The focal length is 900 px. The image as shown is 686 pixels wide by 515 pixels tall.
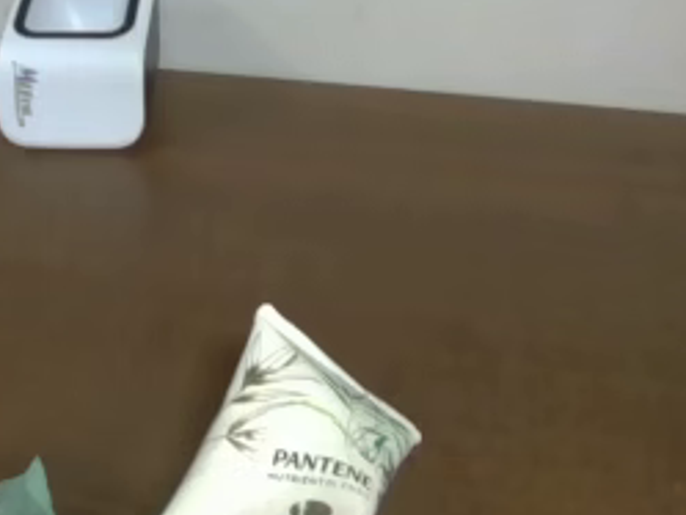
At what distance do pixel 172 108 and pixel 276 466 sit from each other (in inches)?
14.18

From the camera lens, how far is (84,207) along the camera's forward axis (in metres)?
0.478

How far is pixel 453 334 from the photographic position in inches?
15.99

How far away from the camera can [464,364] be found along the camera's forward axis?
1.275ft

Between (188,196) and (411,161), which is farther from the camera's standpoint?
(411,161)

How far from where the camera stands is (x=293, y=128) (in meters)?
0.572

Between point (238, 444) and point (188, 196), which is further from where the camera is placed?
point (188, 196)

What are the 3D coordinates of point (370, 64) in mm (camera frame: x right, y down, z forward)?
(19, -137, 627)

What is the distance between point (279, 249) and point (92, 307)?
0.100 m

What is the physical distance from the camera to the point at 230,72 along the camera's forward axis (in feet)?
2.114

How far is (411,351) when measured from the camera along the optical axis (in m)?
0.393

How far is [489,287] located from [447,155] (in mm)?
139

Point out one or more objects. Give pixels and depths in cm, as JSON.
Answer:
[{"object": "white tube", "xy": [252, 513], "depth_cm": 27.2}, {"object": "white scanner", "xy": [75, 53], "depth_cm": 50.4}]

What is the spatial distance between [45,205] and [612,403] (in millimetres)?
303

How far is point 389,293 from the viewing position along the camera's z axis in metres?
0.430

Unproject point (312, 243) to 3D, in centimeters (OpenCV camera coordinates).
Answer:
(-1.6, -0.8, 46.1)

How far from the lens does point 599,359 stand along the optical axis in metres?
0.398

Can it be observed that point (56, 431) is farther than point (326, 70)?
No
